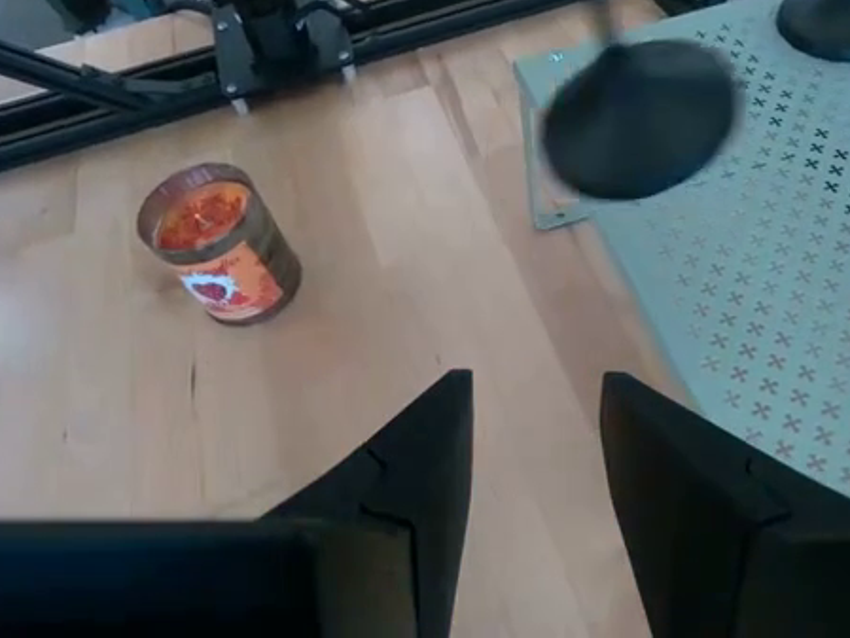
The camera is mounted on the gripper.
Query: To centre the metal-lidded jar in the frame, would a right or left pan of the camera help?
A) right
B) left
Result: B)
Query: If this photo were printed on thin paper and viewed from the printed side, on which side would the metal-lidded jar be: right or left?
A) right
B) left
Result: B)
